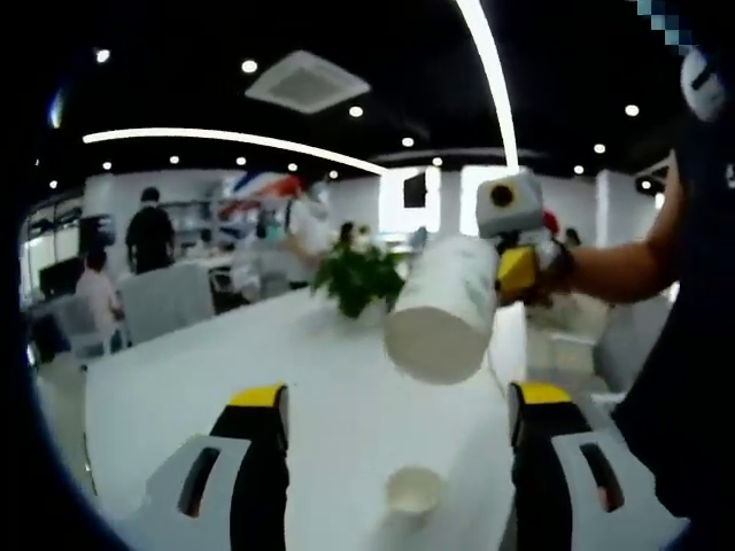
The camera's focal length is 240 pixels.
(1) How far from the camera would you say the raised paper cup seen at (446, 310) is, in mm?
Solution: Roughly 106 mm from the viewpoint.
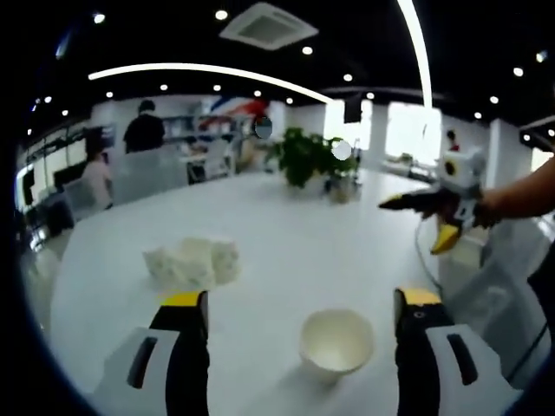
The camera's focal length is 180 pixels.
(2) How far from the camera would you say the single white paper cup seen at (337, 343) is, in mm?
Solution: Roughly 128 mm from the viewpoint.
